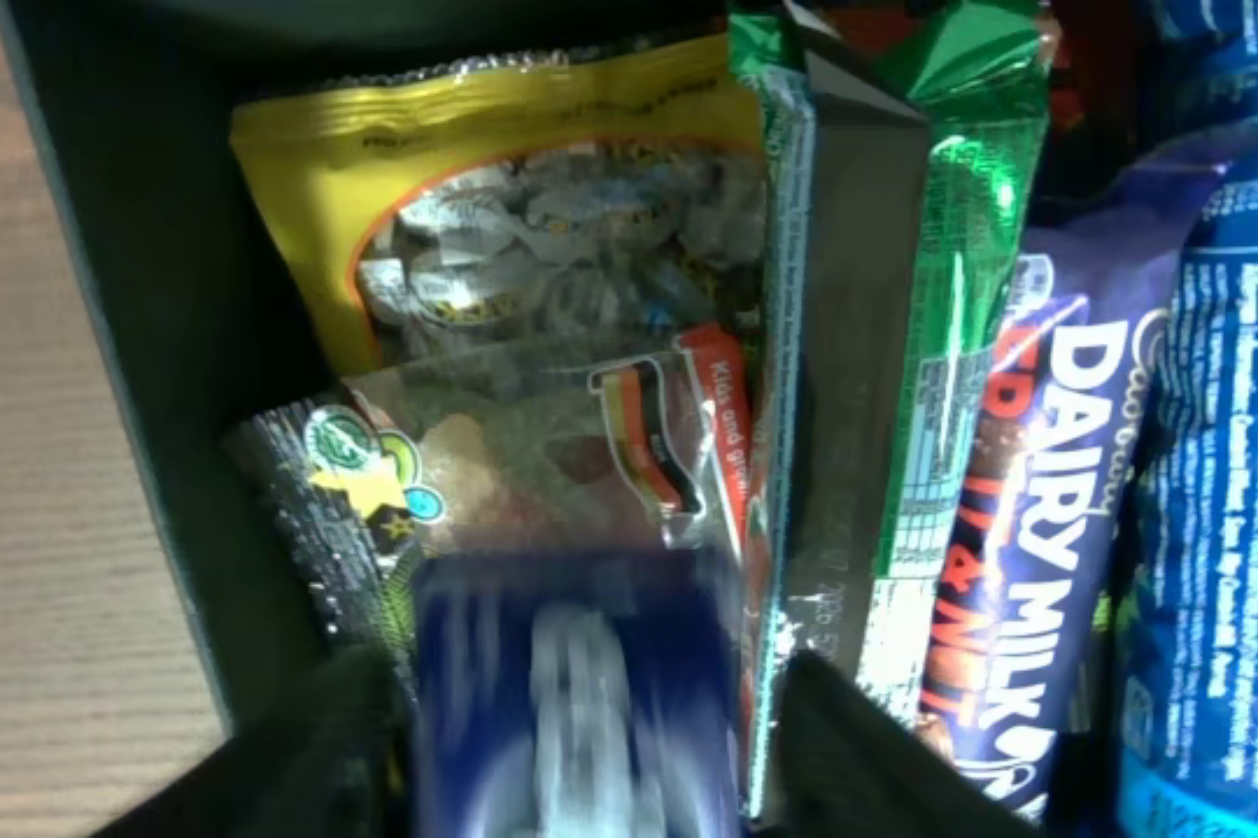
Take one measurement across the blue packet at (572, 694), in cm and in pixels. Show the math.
Physical span ≈ 4.2 cm
Opposite edges: (420, 694), (734, 694)
Apparent span = 734 - 420 = 314 px
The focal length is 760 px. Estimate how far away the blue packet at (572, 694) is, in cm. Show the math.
Depth = focal length · physical span / apparent span = 760 · 4.2 / 314 = 10.2 cm
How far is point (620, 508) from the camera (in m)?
0.115
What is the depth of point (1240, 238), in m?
0.099
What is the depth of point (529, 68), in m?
0.134
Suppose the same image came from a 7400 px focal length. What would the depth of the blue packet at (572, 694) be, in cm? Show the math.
Depth = focal length · physical span / apparent span = 7400 · 4.2 / 314 = 99.0 cm
